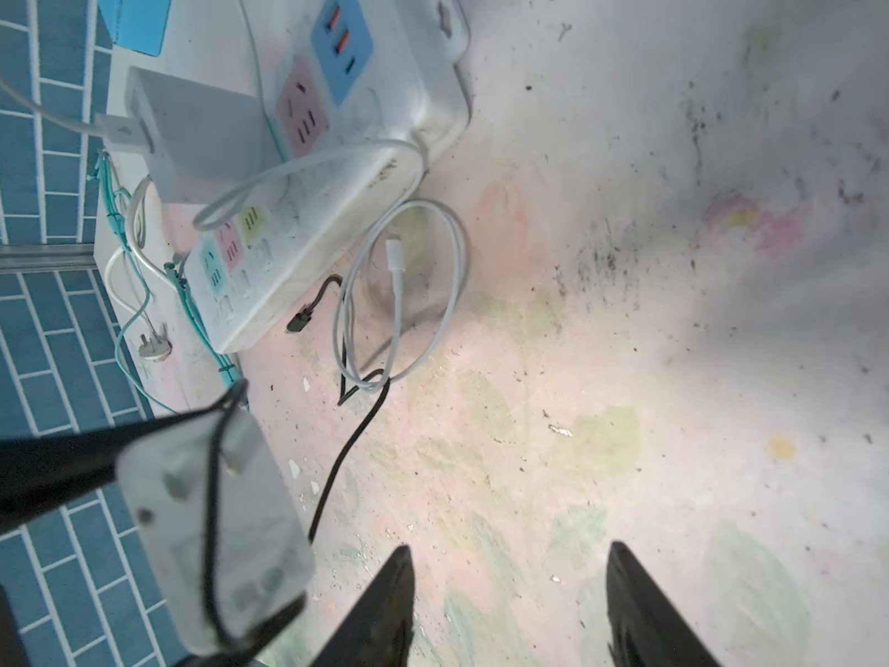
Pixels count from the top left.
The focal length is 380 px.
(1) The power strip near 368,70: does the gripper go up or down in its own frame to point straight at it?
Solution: Up.
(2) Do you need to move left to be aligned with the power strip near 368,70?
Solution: Yes.
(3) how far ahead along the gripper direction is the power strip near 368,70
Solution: 12.1 cm.
